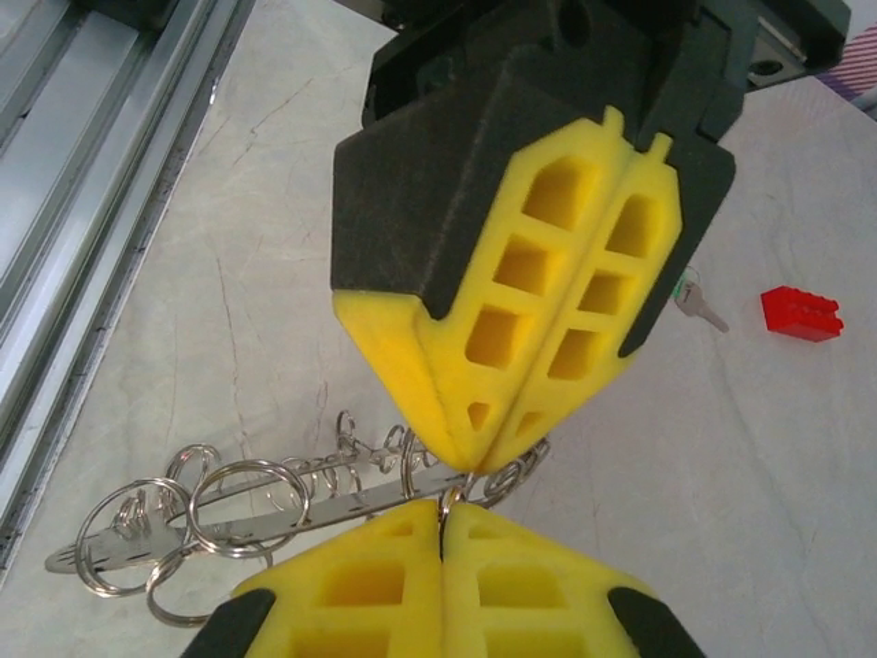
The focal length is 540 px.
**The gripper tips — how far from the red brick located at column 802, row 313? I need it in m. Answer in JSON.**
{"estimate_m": 0.427}

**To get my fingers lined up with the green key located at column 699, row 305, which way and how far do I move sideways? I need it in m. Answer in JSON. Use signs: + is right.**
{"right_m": 0.191}

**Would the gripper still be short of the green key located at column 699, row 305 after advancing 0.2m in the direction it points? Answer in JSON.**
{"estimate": true}

